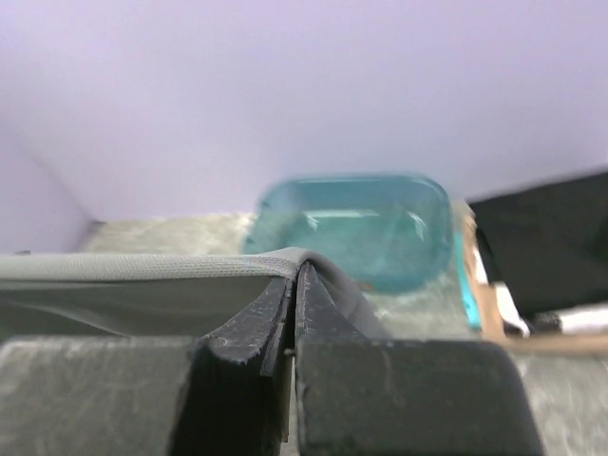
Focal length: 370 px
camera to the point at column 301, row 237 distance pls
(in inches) 31.1 inches.
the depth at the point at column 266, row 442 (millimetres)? 74 millimetres.
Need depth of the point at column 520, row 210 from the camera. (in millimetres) 587 millimetres.
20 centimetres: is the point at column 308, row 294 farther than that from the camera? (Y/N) N.
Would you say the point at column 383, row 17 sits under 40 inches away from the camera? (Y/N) Y.
